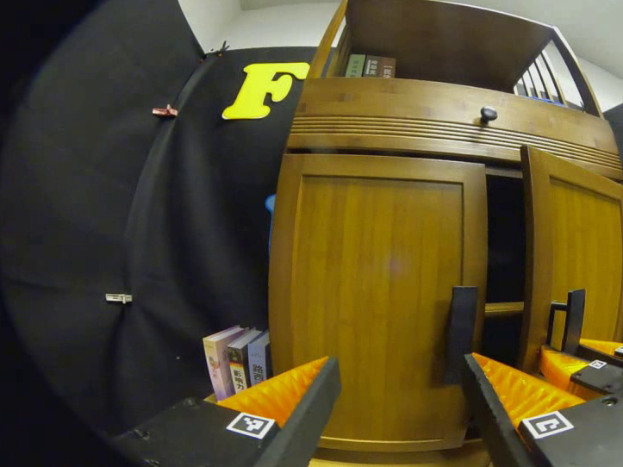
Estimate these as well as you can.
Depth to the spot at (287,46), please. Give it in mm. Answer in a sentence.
The camera sees the spot at (287,46) at a depth of 939 mm.
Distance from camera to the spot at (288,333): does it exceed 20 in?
no
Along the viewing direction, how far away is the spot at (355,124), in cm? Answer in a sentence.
The spot at (355,124) is at a depth of 35.2 cm.
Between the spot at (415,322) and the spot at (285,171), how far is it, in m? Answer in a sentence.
In the real scene, the spot at (285,171) and the spot at (415,322) are separated by 0.277 m, point to point.
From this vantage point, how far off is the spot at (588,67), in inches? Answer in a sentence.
Measured from the camera, the spot at (588,67) is 31.8 in away.
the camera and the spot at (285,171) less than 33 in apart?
yes
